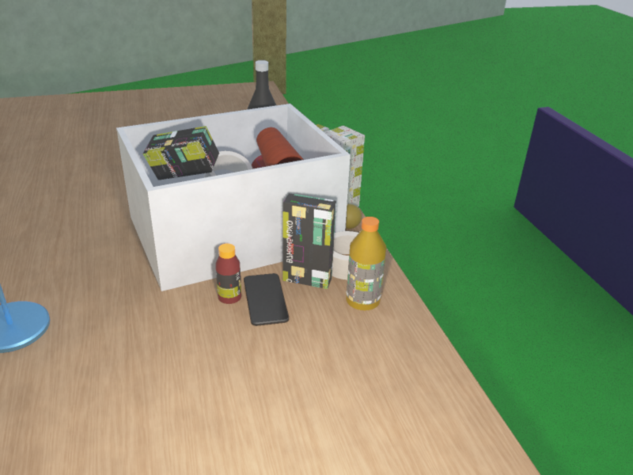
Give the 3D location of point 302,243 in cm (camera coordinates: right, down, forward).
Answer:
(-2.6, 1.1, 114.4)

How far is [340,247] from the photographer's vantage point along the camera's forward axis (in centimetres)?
127.9

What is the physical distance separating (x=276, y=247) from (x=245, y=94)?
1012 millimetres

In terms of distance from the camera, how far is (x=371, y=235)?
1067 millimetres

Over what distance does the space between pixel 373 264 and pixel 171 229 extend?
375 millimetres

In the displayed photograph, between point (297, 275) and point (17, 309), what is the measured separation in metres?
0.516

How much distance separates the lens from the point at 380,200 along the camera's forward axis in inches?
106.86

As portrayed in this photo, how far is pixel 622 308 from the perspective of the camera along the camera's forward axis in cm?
212.3

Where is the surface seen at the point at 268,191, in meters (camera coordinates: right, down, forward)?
(-0.092, -0.089, 1.155)

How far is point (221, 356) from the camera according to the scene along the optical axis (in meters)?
1.023

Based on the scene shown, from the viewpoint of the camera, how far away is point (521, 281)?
7.339 ft

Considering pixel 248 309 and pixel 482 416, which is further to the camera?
pixel 248 309

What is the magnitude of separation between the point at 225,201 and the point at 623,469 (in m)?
1.257

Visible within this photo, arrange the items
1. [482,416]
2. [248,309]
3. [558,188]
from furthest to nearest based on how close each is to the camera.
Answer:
[558,188] > [248,309] > [482,416]

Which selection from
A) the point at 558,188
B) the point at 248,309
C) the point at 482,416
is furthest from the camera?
the point at 558,188

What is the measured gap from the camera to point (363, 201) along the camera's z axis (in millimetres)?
2703

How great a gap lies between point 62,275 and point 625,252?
1806 millimetres

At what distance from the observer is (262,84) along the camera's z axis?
56.29 inches

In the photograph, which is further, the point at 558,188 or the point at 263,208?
the point at 558,188

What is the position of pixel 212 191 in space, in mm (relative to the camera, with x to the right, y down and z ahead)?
(-191, -85, 1101)

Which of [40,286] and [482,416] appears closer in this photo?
[482,416]

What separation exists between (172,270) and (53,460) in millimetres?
408

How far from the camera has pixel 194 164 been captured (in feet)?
3.940
